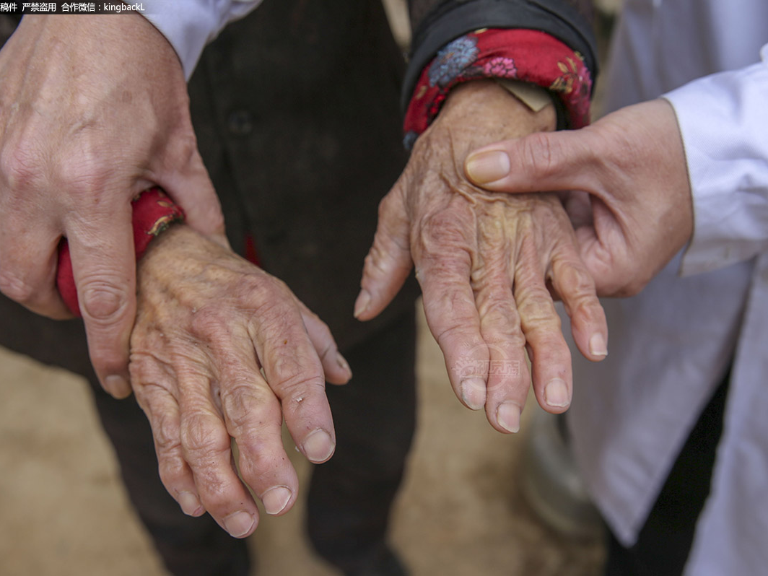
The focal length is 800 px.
camera-to-red patterned cuff at (x=505, y=65) distance (inches): 18.4
nearest to cam (the spot at (x=726, y=221)|the spot at (x=657, y=5)): spot at (x=726, y=221)
distance the spot at (x=79, y=100) to the red patterned cuff at (x=505, y=65) (inches): 9.5
Distance (the spot at (x=540, y=177), the spot at (x=726, y=221)) (inches): 4.3
the spot at (x=540, y=177) z-depth (inches): 17.8
the spot at (x=79, y=100) observed depth (inches): 16.8
